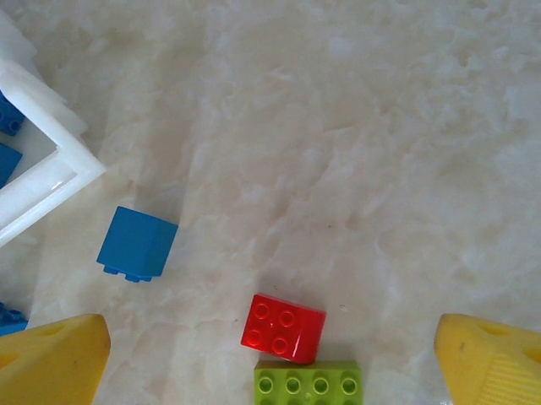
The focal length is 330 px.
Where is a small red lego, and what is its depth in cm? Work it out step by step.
Pixel: (283, 325)
Edge pixels: (247, 320), (319, 339)
Span in pixels = √((319 − 247)² + (339 − 320)²) = 74 px
Actual span ≈ 4.7 cm
Distance from the camera = focal length × actual span ÷ span in pixels = 330 × 4.7 ÷ 74 = 21.0 cm
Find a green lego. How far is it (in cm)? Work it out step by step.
Pixel: (308, 384)
Edge pixels: (254, 382), (361, 382)
Span in pixels = 361 − 254 = 107 px
Actual span ≈ 6.2 cm
Distance from the camera = focal length × actual span ÷ span in pixels = 330 × 6.2 ÷ 107 = 19.1 cm
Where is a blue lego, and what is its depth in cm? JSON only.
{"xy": [137, 245], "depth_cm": 20.9}
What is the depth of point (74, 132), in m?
0.249
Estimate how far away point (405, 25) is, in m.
0.255
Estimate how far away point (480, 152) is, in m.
0.230
